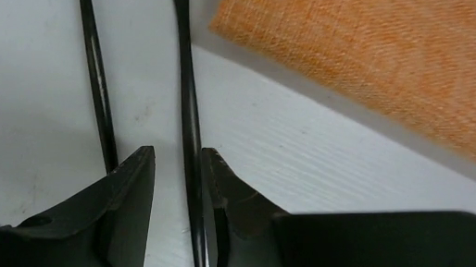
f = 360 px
### Should a centred tool travel towards or away from the right side of the frame to grab the black fork at pixel (88, 18)?
away from

### If the black fork at pixel (88, 18) tows the black knife at pixel (183, 27) behind it, which way is the pair heading in the image, left or right?
left

